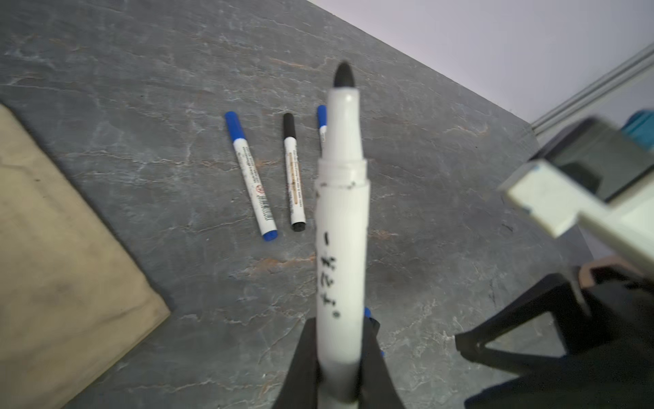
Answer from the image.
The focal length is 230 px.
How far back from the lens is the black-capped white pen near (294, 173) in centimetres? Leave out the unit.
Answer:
24.6
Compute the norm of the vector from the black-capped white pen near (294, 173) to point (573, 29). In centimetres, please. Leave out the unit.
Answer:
66.2
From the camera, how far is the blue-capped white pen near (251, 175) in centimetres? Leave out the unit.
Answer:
22.4
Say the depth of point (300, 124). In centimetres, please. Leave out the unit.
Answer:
29.5
